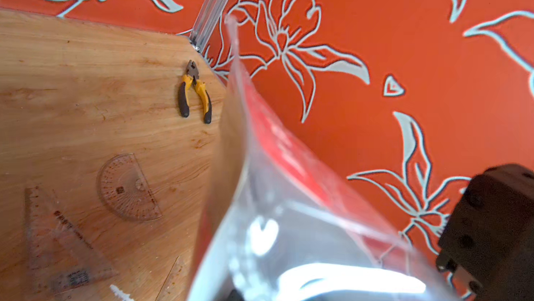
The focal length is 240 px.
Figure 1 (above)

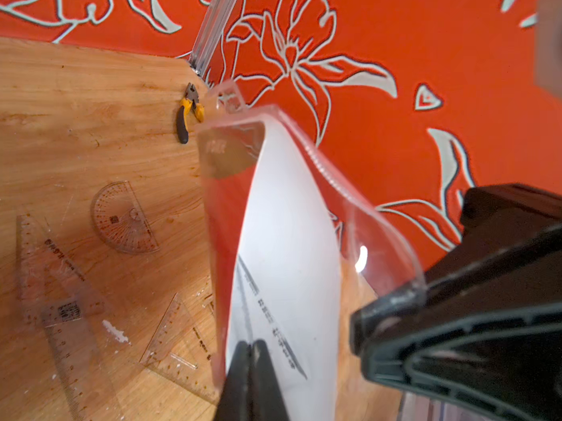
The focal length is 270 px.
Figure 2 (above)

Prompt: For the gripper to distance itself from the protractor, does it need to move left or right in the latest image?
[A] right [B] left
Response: A

